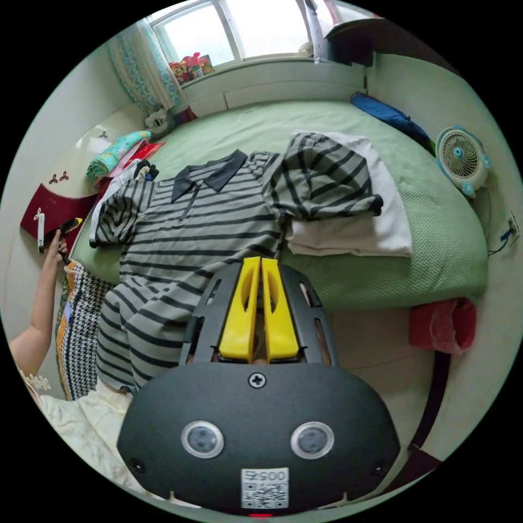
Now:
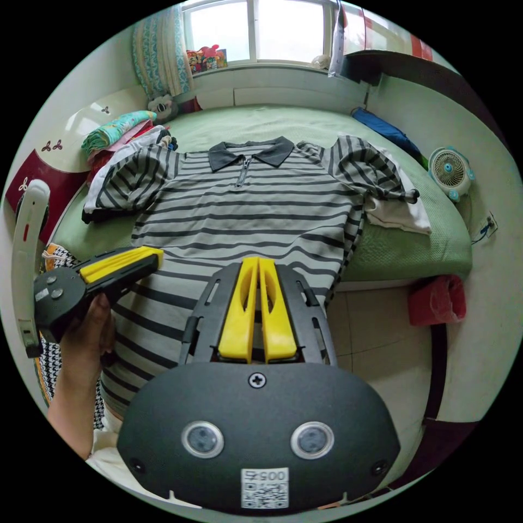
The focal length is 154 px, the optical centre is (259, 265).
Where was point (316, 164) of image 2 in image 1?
[257, 180]
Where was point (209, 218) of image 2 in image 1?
[157, 253]
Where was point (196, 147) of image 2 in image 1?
[170, 173]
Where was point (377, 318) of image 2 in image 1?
[366, 335]
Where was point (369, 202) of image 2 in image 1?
[290, 228]
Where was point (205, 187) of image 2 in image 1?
[162, 220]
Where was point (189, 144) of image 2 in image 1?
[167, 169]
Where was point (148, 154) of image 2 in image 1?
[124, 194]
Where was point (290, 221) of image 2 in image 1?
[206, 258]
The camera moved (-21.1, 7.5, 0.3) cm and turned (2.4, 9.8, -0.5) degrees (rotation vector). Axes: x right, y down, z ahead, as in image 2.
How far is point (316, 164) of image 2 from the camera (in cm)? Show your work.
In image 1: (257, 180)
Lens distortion: too large to triangulate
Depth by eye ≈ 33.7 cm
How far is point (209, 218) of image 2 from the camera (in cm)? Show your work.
In image 1: (157, 253)
Lens distortion: too large to triangulate
Depth by eye ≈ 28.7 cm
